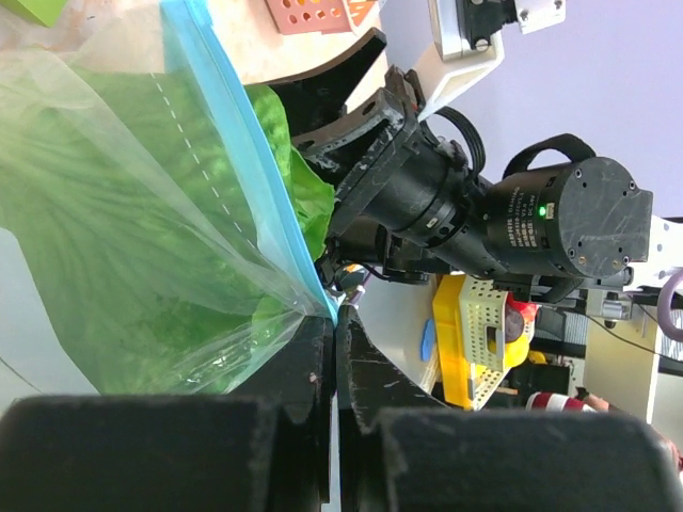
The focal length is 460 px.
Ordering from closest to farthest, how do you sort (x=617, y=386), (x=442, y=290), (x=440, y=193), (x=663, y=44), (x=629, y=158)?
(x=440, y=193) → (x=663, y=44) → (x=629, y=158) → (x=442, y=290) → (x=617, y=386)

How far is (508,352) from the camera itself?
0.863m

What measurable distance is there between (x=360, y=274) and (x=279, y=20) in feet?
1.089

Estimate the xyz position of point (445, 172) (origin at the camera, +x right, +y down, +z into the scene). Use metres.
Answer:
(0.057, -0.046, 0.252)

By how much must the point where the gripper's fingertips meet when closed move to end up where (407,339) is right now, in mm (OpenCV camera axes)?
(124, 135, 706)

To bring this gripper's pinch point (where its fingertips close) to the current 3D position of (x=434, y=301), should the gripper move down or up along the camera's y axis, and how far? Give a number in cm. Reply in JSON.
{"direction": "down", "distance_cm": 7.2}

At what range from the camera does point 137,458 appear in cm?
3.1

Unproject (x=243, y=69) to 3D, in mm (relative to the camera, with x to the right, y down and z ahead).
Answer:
(-88, -167, 412)

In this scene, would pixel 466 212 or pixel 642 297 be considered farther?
pixel 642 297

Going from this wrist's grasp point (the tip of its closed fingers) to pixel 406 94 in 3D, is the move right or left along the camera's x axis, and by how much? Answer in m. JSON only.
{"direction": "right", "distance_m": 0.034}

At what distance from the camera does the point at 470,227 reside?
26.1cm

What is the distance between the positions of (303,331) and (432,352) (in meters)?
0.933

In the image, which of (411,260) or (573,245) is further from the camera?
(411,260)

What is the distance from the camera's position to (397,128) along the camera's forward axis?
0.655 feet

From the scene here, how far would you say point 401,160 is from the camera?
0.729 feet

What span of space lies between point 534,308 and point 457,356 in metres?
0.188

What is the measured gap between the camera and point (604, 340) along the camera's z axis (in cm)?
106.5

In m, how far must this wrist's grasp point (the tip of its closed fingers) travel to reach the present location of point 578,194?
0.131

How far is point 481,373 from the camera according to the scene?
107.8 cm

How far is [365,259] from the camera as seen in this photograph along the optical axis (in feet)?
1.816

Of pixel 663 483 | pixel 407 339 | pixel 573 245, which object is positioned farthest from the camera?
pixel 407 339

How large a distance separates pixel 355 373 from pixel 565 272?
0.533ft

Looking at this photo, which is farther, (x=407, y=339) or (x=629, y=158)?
(x=407, y=339)

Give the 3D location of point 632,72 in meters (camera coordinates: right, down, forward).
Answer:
(0.385, -0.244, 0.612)

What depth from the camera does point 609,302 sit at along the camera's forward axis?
96.7 cm

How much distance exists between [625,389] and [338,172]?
1095 mm

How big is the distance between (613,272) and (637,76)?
53.9 centimetres
